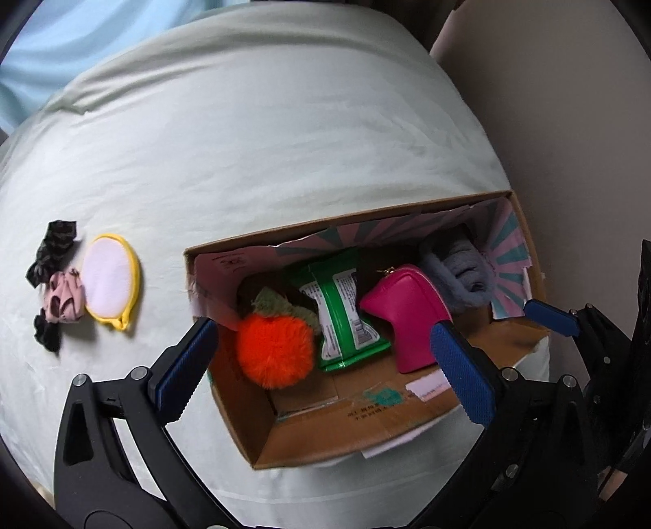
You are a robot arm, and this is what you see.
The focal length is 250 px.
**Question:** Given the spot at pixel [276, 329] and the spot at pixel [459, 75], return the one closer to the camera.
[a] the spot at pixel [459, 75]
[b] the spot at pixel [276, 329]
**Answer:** [b]

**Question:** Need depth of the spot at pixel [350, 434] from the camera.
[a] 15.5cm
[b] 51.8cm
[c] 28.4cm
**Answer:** [a]

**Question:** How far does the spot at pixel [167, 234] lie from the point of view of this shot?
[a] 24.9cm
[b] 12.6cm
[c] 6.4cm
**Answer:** [a]

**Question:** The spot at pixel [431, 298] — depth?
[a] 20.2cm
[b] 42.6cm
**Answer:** [a]

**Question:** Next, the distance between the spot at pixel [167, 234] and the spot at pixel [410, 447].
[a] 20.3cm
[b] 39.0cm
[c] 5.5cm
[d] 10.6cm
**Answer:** [b]

